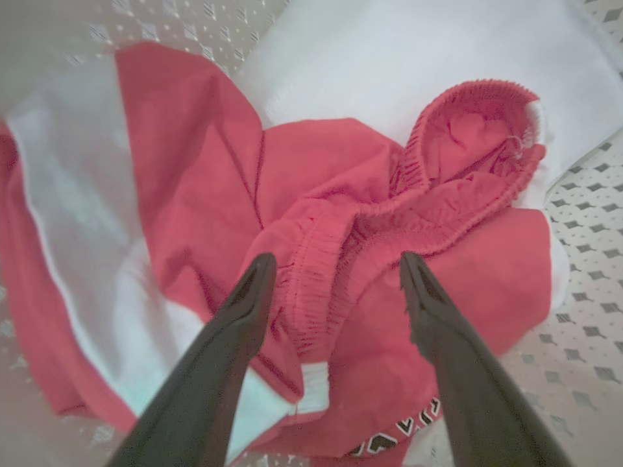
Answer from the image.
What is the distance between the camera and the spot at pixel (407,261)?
10.0 centimetres

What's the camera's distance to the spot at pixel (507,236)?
13.4 centimetres

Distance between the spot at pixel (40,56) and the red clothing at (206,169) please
6.2 centimetres

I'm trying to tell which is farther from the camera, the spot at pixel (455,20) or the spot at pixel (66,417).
The spot at pixel (455,20)

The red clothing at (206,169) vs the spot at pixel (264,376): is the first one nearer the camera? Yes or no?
No

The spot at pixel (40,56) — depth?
10.2 centimetres

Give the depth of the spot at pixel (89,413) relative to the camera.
12.2 centimetres

